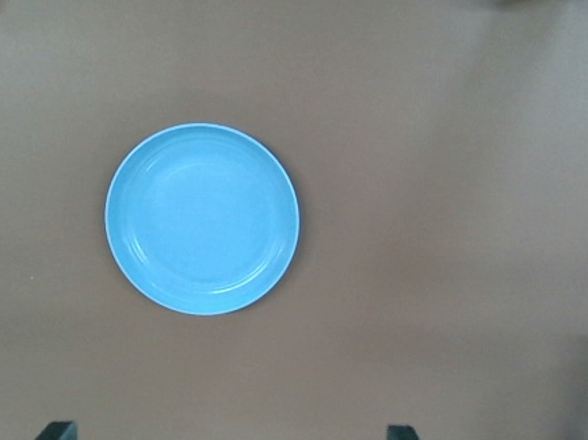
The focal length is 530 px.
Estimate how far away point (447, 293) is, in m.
0.571
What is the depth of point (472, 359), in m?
0.584
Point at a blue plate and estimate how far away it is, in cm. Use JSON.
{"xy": [202, 218], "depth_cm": 55.7}
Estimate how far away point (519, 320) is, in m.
0.574
